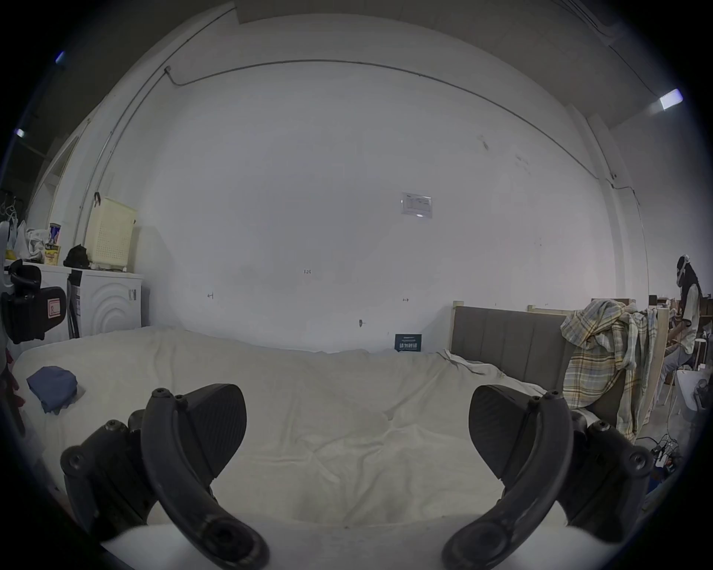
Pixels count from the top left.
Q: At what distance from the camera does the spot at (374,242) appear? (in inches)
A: Approximately 50.4 in.
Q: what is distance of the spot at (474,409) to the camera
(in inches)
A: About 3.2 in.
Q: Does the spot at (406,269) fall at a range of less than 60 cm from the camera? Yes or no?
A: no
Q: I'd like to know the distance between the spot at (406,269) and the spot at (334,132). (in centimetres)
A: Roughly 112.5 cm in a straight line.
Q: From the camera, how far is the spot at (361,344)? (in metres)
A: Somewhere near 1.241 m.
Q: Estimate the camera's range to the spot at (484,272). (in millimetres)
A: Its depth is about 1361 mm.
